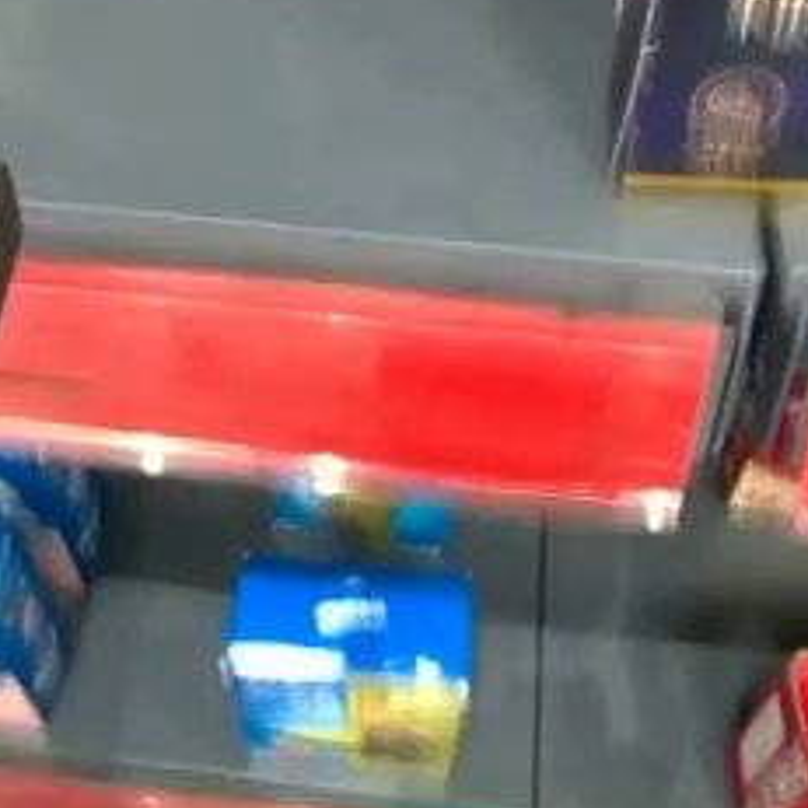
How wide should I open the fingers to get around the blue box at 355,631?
9.1 cm
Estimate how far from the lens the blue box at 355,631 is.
43.3 cm
